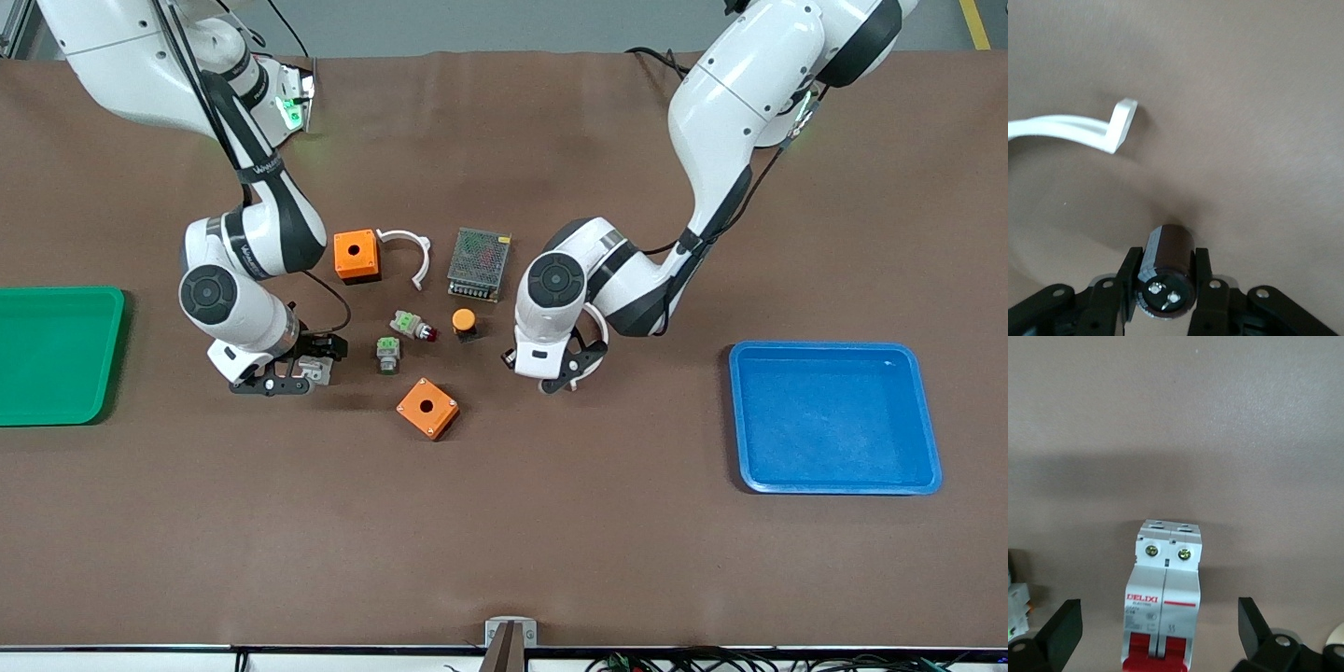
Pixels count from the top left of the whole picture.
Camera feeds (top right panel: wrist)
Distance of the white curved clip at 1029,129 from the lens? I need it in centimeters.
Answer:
Close to 13.7 cm.
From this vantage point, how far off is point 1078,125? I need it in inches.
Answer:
About 5.5 in.
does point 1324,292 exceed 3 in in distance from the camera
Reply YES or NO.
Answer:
YES
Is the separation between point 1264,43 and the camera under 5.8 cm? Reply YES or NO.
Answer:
NO
